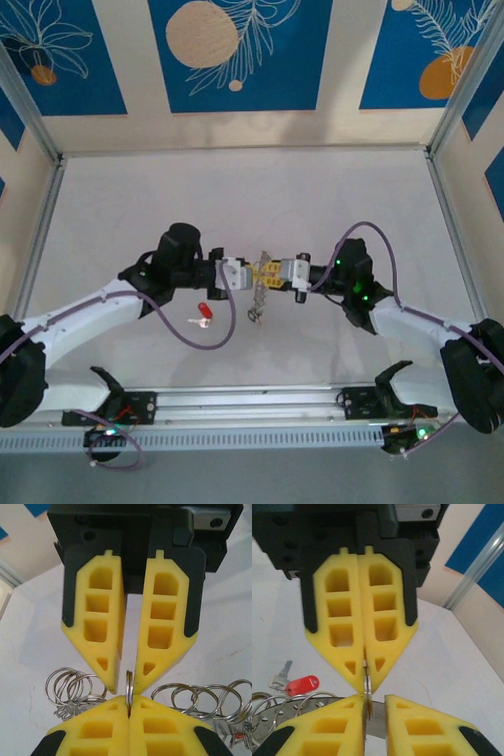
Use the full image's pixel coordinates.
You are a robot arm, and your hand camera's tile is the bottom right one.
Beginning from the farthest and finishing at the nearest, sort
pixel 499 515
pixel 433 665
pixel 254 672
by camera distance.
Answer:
pixel 499 515 → pixel 433 665 → pixel 254 672

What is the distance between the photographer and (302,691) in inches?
10.83

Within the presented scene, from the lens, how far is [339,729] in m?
0.071

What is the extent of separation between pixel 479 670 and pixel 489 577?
14.58 inches

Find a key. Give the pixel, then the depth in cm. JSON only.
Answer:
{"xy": [302, 685], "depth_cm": 28.0}

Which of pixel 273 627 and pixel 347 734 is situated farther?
pixel 273 627

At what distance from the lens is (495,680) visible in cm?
55.4

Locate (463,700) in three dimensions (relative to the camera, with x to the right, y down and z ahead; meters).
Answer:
(0.177, 0.145, 0.430)

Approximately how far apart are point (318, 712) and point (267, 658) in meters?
0.260

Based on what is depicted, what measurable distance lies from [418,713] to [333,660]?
1.60 inches

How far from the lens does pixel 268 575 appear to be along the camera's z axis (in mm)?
443

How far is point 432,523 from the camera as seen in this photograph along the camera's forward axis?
0.118 metres

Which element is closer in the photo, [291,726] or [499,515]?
[291,726]

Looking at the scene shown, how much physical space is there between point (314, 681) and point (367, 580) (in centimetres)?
24.2

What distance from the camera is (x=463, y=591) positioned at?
0.828 m

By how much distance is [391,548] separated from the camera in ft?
0.305

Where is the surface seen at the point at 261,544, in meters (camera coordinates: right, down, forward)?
(-0.060, -0.044, 0.103)

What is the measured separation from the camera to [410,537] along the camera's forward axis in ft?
0.399
